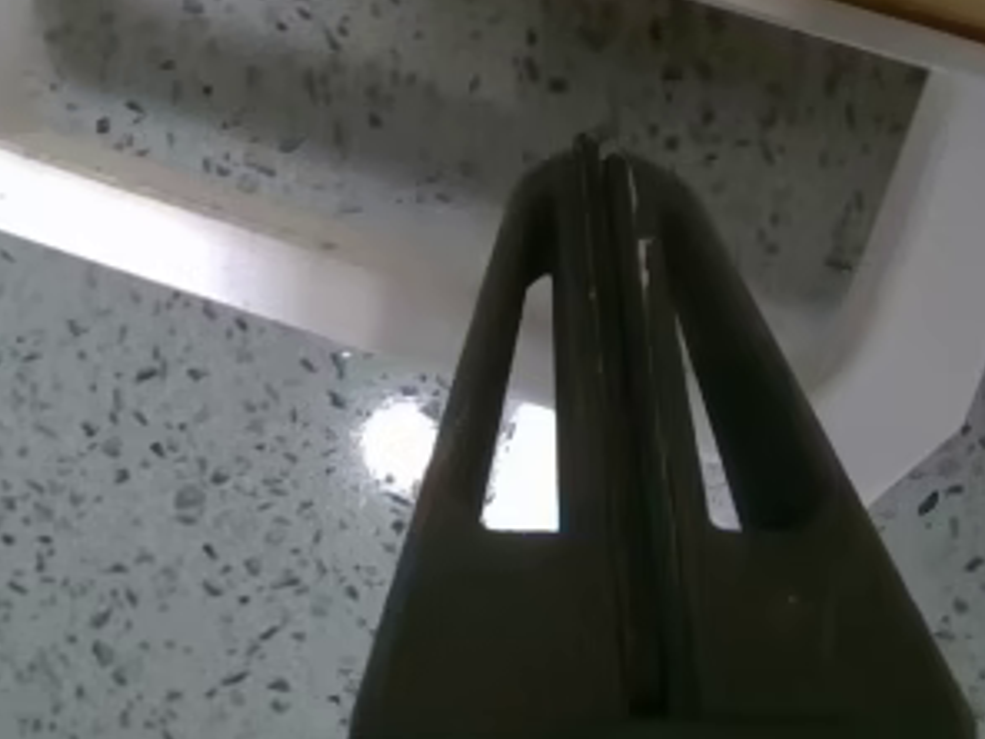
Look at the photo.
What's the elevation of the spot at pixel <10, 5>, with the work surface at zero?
It's 3.4 centimetres up.
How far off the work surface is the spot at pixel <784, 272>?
Its height is 0.0 centimetres.
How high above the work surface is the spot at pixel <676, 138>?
It's 0.0 centimetres up.
